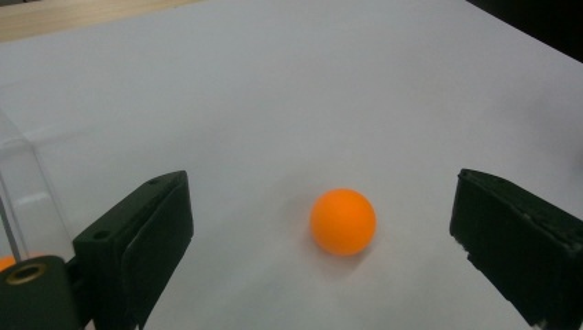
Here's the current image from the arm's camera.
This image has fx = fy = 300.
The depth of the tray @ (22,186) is 184 millimetres.
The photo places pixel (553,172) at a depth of 268 millimetres.
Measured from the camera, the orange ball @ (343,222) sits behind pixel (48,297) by 114 millimetres.
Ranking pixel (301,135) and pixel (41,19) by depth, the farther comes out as pixel (41,19).
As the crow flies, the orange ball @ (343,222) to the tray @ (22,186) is 198 millimetres.
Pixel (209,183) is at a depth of 207 millimetres.
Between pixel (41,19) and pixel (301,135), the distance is 303 millimetres.
